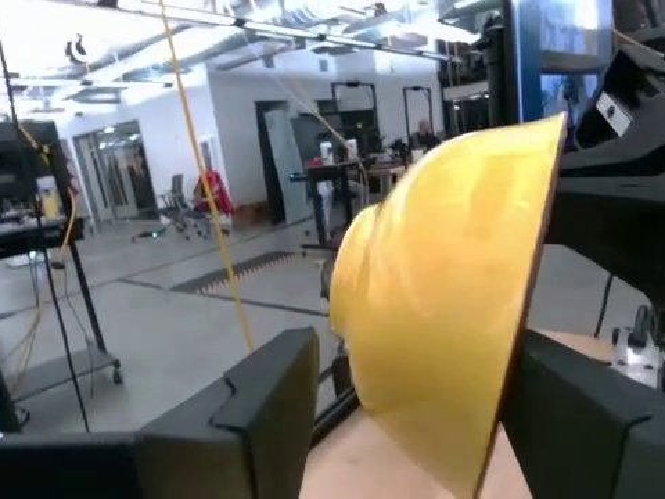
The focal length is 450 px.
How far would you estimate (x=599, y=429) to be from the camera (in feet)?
0.199

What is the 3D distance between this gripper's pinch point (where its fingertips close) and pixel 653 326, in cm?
57.6

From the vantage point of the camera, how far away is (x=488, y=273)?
0.297 feet

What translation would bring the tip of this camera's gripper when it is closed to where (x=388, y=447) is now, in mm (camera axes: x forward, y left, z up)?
(400, -49, -206)

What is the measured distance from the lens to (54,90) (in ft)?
17.429

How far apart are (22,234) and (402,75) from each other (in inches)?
181.01

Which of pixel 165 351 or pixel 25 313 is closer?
pixel 165 351

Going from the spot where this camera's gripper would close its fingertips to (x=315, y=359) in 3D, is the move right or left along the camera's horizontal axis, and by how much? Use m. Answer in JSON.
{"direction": "left", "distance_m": 0.019}

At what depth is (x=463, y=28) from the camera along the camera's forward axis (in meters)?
5.636

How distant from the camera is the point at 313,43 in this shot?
18.400 feet

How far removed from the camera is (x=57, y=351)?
2.947 metres

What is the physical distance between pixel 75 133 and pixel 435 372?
6.391m

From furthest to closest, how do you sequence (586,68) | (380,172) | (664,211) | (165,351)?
(380,172), (165,351), (586,68), (664,211)

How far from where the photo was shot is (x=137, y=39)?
5.337 m

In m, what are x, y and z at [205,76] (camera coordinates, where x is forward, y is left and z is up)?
(5.775, 1.601, 2.187)

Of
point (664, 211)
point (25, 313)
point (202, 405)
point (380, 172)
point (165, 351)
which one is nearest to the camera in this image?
point (202, 405)

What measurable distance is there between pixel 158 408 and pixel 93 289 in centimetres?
290.0

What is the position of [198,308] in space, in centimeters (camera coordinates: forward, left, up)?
(374.1, 109.4, -48.5)

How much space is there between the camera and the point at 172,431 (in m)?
0.059

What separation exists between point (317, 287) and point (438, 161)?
380.5cm

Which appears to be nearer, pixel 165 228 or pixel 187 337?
pixel 187 337

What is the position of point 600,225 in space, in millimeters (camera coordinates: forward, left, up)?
(169, -105, 10)

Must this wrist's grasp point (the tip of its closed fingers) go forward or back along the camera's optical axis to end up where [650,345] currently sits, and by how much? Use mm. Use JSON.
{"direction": "forward", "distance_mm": 437}

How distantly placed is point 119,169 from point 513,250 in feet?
20.812

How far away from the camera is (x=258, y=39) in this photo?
5569mm

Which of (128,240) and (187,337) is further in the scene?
(128,240)

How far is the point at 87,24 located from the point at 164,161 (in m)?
1.679
